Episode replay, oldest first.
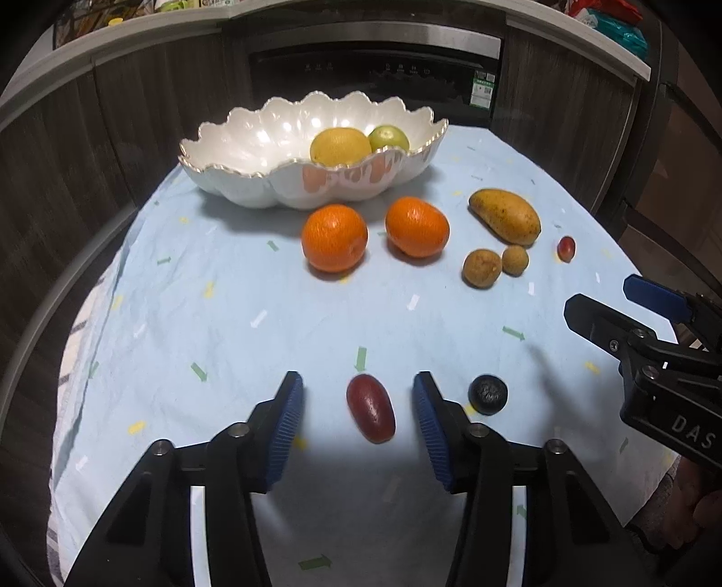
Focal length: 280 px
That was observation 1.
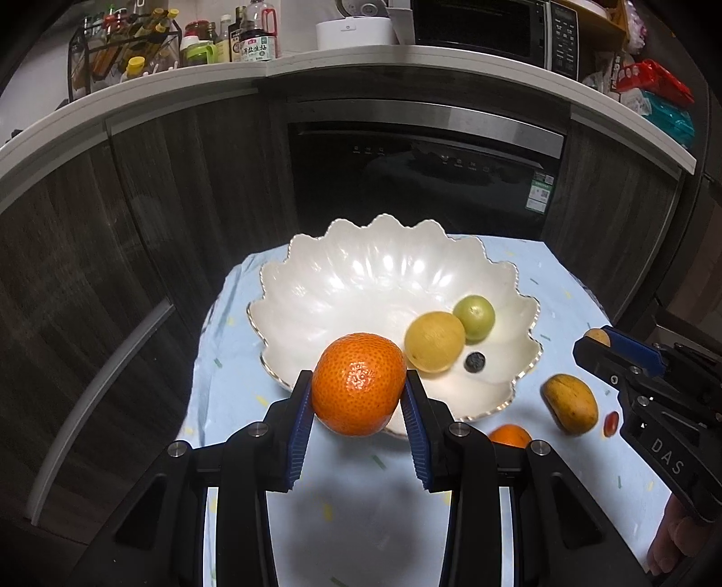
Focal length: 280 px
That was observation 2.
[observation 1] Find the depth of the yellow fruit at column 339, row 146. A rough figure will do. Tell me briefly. 0.22 meters from the camera.
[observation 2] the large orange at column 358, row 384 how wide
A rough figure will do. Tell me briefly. 0.03 meters
